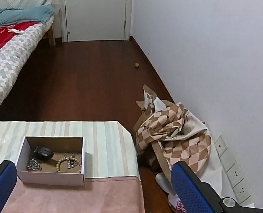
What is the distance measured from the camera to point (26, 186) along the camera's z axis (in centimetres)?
40.9

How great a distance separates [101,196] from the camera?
1.418ft

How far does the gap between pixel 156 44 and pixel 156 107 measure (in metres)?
0.80

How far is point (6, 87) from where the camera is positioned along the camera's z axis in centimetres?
76.0

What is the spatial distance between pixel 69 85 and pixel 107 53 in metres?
0.79

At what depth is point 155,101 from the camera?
43.92 inches

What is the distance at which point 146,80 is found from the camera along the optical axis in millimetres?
1743

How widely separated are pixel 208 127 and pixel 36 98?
1.25 meters

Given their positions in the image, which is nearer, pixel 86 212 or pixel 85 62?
pixel 86 212

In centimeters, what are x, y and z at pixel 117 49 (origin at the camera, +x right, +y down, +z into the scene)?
(-15.9, -69.5, 221.6)

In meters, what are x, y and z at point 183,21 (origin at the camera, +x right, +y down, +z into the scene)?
(0.369, -0.558, 1.123)

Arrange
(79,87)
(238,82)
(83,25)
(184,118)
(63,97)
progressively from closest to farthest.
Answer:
(238,82) < (184,118) < (63,97) < (79,87) < (83,25)

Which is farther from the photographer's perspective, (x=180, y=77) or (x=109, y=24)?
(x=109, y=24)

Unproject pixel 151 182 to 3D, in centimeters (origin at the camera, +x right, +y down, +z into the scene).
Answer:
(11.9, 40.0, 93.9)

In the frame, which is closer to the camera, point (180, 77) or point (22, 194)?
point (22, 194)

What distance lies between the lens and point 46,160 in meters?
0.48

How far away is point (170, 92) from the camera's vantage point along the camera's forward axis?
4.786 ft

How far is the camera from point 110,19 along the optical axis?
2258mm

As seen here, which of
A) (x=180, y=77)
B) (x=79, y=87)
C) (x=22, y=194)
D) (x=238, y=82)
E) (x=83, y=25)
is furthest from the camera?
(x=83, y=25)

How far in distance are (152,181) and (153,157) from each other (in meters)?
0.14

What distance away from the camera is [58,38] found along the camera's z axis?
2258 mm

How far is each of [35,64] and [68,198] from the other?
5.743 feet

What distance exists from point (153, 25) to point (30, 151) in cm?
157.2
